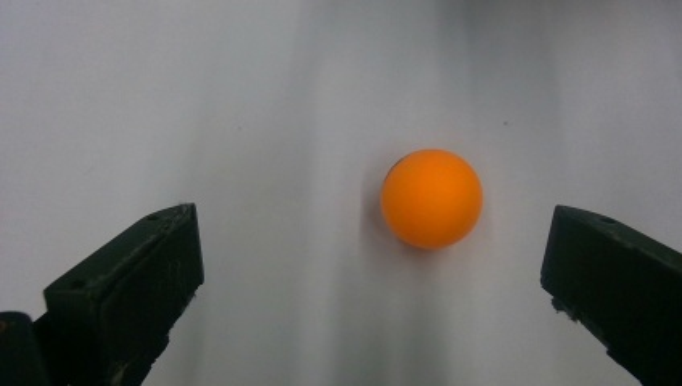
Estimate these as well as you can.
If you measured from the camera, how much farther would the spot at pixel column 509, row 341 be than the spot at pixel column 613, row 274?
8.3 centimeters
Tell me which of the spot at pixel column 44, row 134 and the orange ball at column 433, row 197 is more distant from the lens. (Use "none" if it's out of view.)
the spot at pixel column 44, row 134
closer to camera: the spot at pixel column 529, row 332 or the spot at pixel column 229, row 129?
the spot at pixel column 529, row 332
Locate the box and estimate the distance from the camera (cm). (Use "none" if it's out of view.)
none
